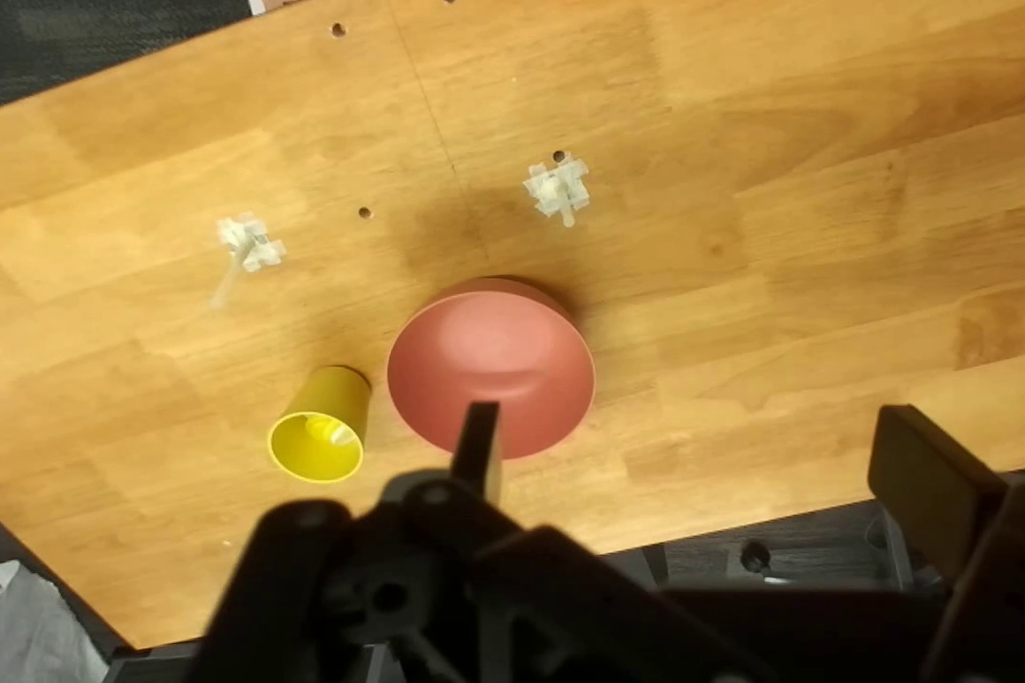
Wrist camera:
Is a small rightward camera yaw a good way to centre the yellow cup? No
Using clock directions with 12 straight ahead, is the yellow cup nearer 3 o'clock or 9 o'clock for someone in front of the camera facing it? 3 o'clock
